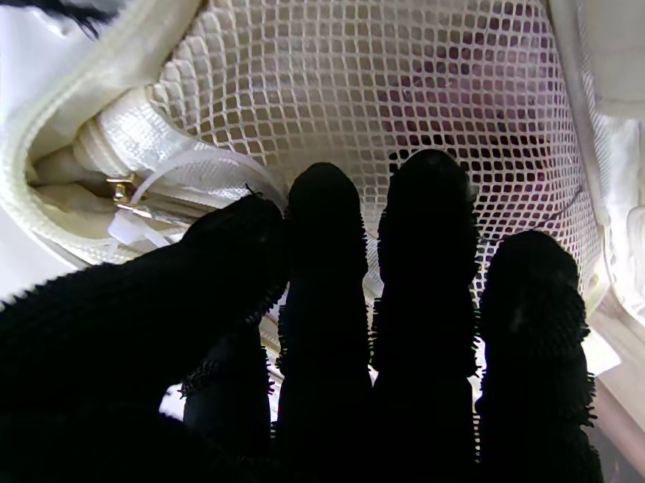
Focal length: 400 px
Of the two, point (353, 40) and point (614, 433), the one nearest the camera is point (353, 40).
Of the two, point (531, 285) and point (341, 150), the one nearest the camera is point (531, 285).
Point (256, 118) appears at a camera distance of 10.5 centimetres.
